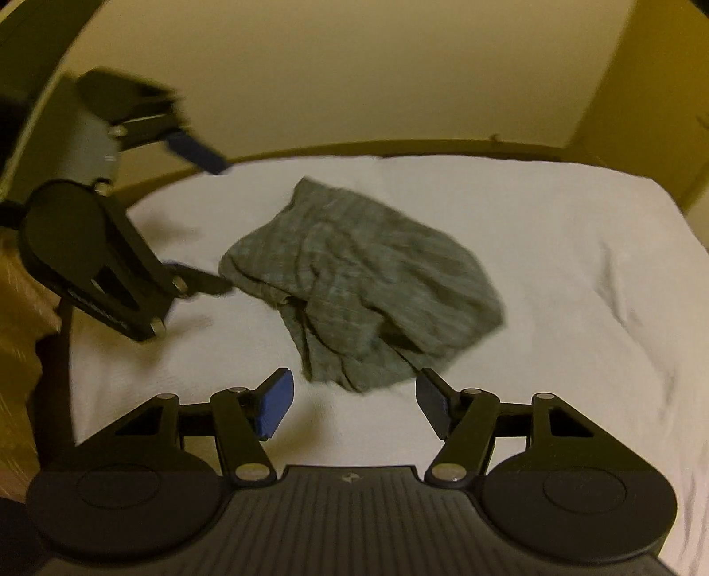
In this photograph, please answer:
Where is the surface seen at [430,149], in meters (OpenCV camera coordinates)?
(0.348, -0.730, 1.410)

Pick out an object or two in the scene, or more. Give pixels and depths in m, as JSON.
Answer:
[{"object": "yellowish wall", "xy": [355, 75], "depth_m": 0.981}]

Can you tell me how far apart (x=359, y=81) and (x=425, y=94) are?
12.26 inches

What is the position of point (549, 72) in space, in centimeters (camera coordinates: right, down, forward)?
(99.0, -118.6, 115.2)

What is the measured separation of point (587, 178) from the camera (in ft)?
1.466

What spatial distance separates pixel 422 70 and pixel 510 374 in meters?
1.245

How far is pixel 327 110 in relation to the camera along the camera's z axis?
1.078m

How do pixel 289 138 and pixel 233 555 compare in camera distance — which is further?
pixel 289 138

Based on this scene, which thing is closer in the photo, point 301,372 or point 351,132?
point 301,372

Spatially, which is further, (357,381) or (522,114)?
(522,114)

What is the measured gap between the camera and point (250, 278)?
26.0 cm

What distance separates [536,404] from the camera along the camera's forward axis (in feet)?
0.269

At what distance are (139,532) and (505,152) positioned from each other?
76.63 inches

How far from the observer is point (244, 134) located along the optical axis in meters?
1.026

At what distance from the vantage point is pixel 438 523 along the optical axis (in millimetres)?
44

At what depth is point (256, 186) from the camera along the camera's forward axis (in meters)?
0.330

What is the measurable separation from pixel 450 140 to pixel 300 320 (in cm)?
150.4

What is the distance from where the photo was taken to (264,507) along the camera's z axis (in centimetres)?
4.7
